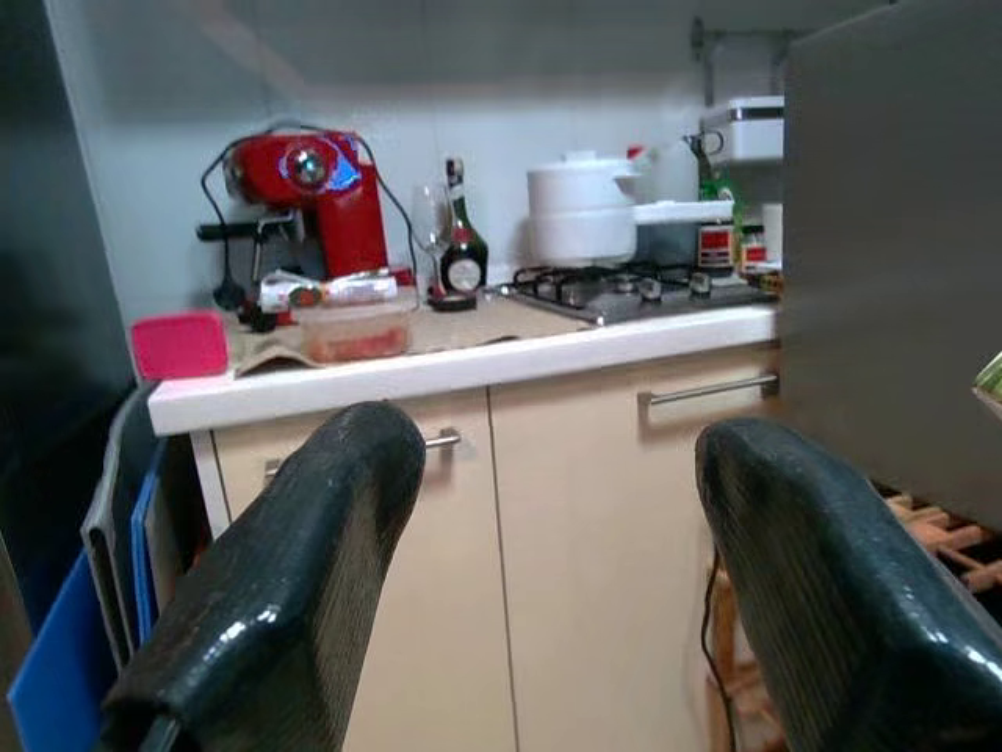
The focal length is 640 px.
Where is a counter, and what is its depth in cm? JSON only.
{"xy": [472, 364], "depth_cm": 71.3}
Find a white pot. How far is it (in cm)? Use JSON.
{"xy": [591, 218], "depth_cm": 104.7}
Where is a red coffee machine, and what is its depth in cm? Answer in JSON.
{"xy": [323, 196], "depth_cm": 94.7}
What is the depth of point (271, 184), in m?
0.915
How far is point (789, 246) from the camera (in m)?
0.743
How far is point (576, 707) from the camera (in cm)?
89.7
